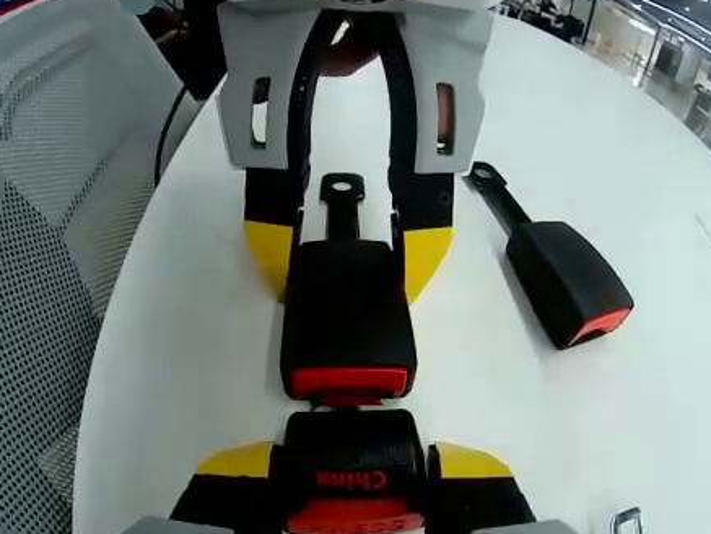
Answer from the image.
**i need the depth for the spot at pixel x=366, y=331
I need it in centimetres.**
The camera is 12.9 centimetres from the spot at pixel x=366, y=331.

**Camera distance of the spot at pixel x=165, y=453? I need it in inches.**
Roughly 4.5 inches from the viewpoint.

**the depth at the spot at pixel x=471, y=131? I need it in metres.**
It's 0.118 metres away.

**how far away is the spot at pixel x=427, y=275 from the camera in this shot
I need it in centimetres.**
Close to 15.1 centimetres.

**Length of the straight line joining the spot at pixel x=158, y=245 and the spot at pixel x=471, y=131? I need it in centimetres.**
Best guess: 18.5 centimetres.

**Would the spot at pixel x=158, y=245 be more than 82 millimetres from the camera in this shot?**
Yes.

